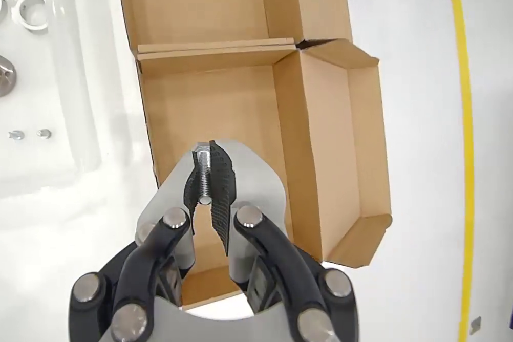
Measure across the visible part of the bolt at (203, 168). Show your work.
True size ≈ 3.2 cm
Edge pixels: (202, 142), (205, 204)
Size in the image = √((205 − 202)² + (204 − 142)²) = 62 px
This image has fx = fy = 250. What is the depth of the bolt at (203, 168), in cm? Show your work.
Distance from the camera = focal length × true size ÷ size in the image = 250 × 3.2 ÷ 62 = 12.9 cm
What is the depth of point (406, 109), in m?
1.317
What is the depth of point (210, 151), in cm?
12.5
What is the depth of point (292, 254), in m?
0.074
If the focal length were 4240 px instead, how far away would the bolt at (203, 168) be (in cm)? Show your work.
Distance from the camera = focal length × true size ÷ size in the image = 4240 × 3.2 ÷ 62 = 218.8 cm
